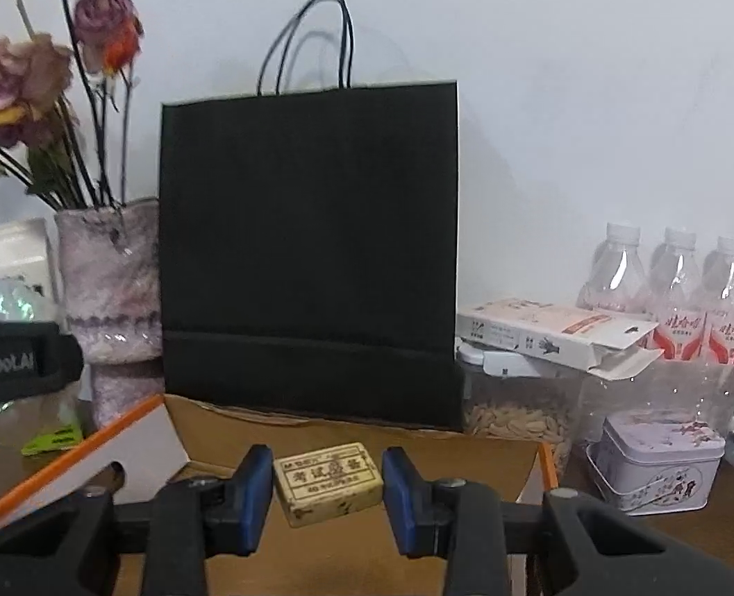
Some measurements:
Taking depth into account, the single worn eraser near x=328, y=483 and the opened flat box near x=555, y=338 are 26.5 cm apart.
The distance from the camera to the opened flat box near x=555, y=338 exceeds that to the single worn eraser near x=328, y=483 by 22.0 cm.
Comparing the point at x=42, y=100 with the point at x=650, y=59, the object at greater depth is the point at x=650, y=59.
The distance from the point at x=299, y=173 to the point at x=42, y=100 is 21.8 cm.
As far as I can tell, the point at x=299, y=173 is 38.4 cm from the camera.
The point at x=496, y=373 lies at roughly 38.2 cm from the camera.
The actual distance between the point at x=496, y=373 and the point at x=710, y=494 is close to 25.2 cm.
